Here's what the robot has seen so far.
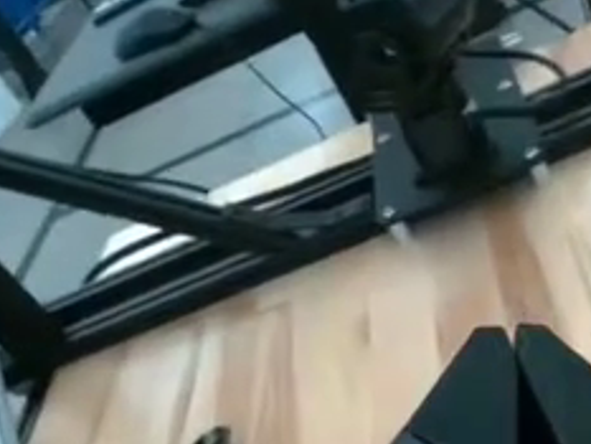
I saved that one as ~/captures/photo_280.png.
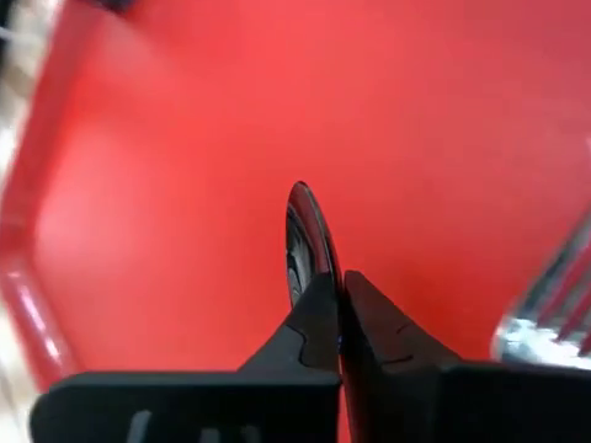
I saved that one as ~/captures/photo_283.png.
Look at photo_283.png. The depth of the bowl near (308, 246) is 0.117m.
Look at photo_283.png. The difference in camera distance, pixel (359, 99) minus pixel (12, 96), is -0.281m.
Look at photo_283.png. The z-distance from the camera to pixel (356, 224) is 0.164m.
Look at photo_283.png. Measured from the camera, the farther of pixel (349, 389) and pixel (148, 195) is pixel (148, 195).
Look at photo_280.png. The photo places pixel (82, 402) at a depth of 0.631m.
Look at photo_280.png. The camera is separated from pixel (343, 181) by 0.661m.
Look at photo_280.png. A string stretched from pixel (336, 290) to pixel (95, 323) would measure 0.214m.
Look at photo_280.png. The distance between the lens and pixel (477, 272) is 0.512m.
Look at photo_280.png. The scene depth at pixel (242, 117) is 2.955m.
